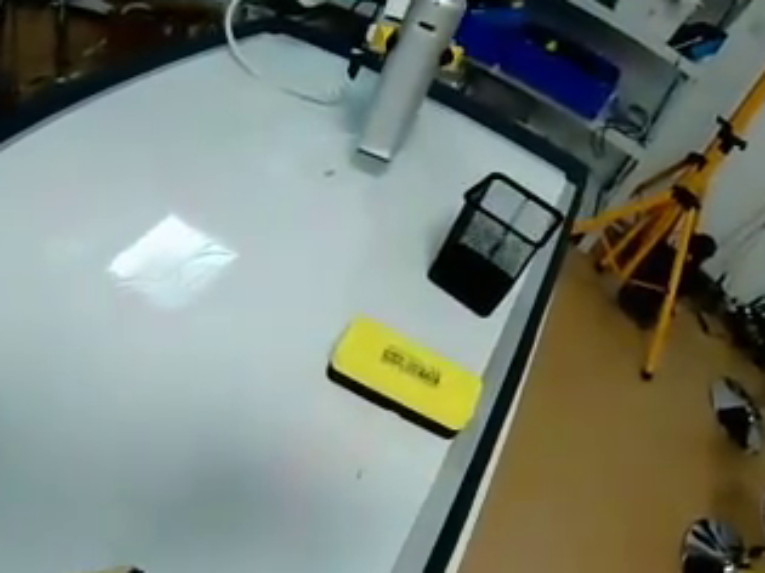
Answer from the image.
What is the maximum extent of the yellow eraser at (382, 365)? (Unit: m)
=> 0.107 m
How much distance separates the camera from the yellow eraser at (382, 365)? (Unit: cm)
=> 36.6 cm
